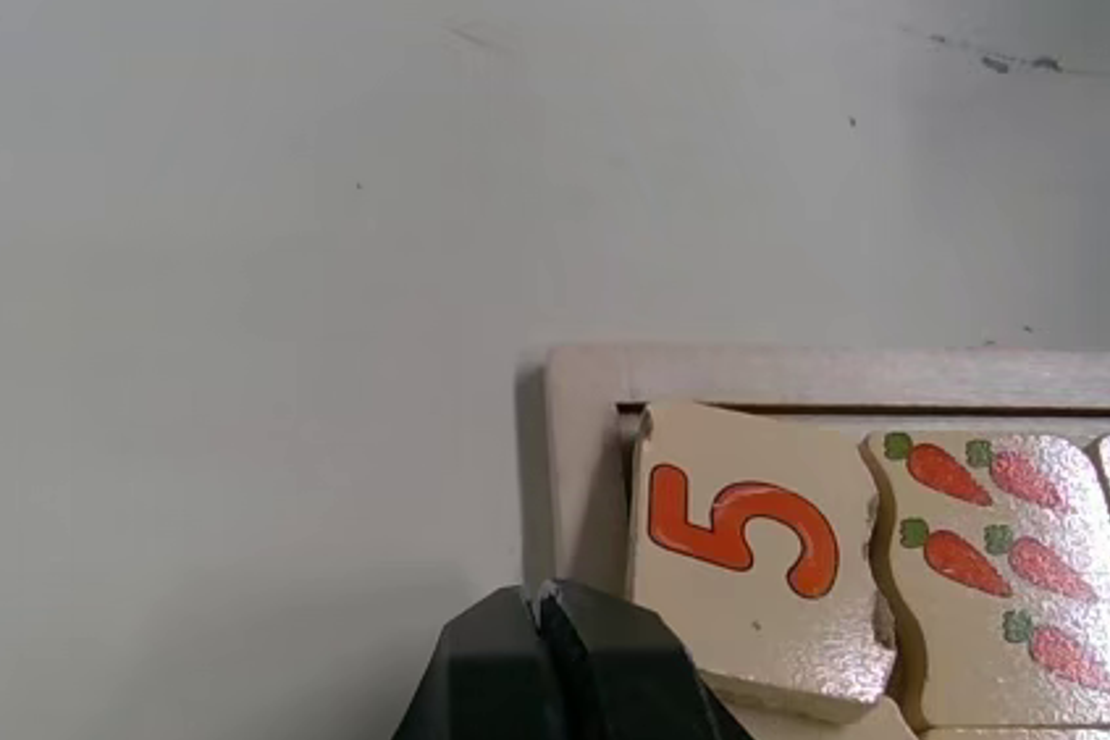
Check whether the tile near (751,507) measures more than 0.6 inches from side to side.
A) Yes
B) No
A
